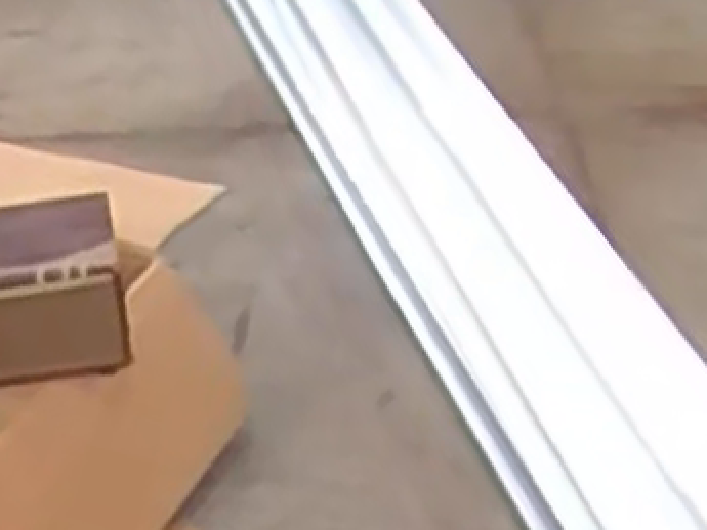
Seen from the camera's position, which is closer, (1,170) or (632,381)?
(632,381)

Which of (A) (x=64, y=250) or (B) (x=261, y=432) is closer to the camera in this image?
(A) (x=64, y=250)

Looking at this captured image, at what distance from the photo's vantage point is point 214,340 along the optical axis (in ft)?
3.60

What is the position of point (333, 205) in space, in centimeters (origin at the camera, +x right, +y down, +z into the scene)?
(-2.0, -5.7, 138.0)

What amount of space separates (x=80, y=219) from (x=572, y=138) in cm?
68.8

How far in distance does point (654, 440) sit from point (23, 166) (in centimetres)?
69.2

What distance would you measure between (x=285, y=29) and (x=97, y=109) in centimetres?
27.0

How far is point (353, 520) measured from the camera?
104.6 centimetres

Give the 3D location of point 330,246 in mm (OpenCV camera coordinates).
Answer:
(-22, -17, 1334)

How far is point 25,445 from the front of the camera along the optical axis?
99.1 centimetres

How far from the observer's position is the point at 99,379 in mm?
998

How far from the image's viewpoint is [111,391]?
100.6cm

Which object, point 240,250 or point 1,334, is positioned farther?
point 240,250

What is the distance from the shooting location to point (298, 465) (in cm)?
109.3

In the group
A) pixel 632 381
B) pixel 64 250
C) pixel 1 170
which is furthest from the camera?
pixel 1 170

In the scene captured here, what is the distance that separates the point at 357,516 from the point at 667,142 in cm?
65.3

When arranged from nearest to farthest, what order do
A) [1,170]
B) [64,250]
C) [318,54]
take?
[64,250]
[1,170]
[318,54]

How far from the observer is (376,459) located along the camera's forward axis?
43.37 inches

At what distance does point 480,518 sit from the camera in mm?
1042

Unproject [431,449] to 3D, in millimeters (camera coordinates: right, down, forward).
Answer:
(58, 139, 1111)

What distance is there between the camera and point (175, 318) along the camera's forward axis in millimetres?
1085

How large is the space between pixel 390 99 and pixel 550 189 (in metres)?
0.28

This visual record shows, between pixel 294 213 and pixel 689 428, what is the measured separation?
592 mm
